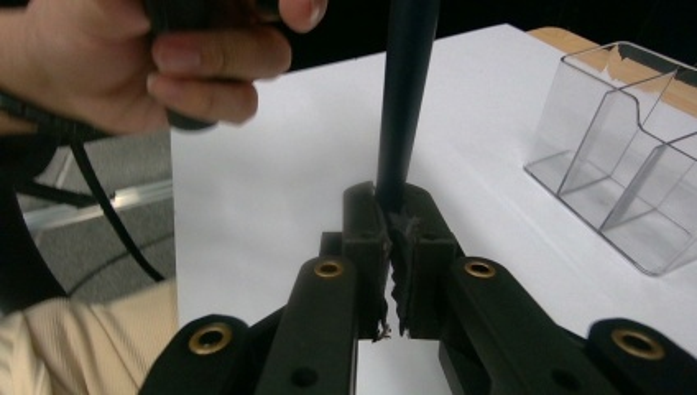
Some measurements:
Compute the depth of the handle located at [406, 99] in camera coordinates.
7.7 cm.
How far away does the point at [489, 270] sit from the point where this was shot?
7.3 cm.
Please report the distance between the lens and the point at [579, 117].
24.9 cm.
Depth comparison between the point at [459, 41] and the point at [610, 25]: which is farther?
The point at [610, 25].
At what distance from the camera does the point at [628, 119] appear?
21.6 cm.
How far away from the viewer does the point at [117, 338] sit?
28.4 cm.
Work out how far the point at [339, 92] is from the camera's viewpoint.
43.5 cm.
